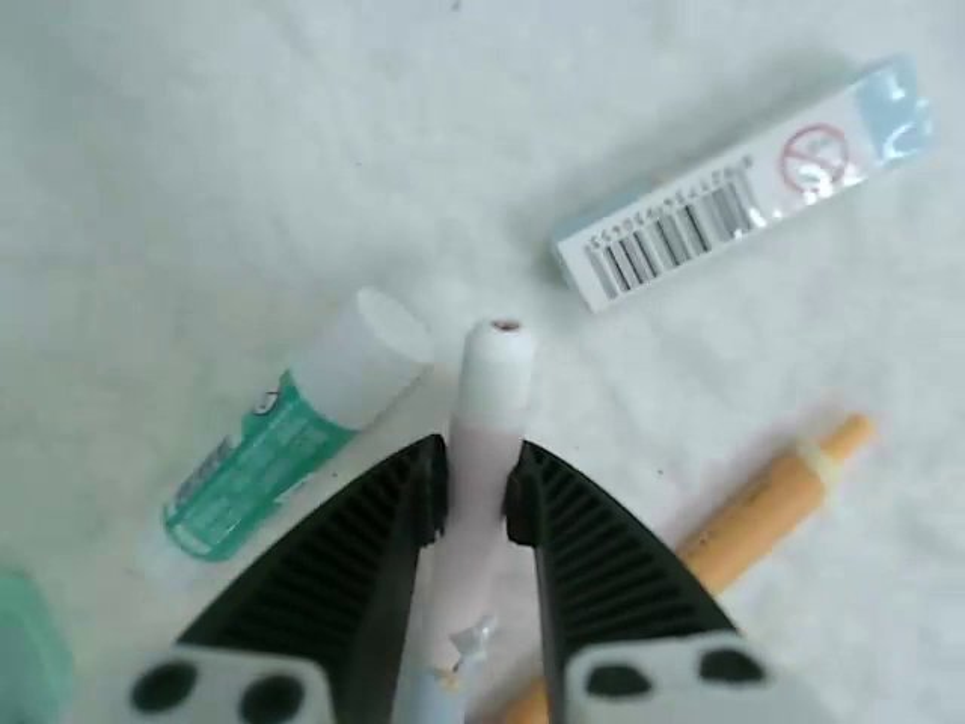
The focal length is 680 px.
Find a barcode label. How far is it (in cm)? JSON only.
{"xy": [631, 255], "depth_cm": 13.1}
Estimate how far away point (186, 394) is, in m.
0.160
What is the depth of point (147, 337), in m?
0.156
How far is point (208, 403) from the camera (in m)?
0.161
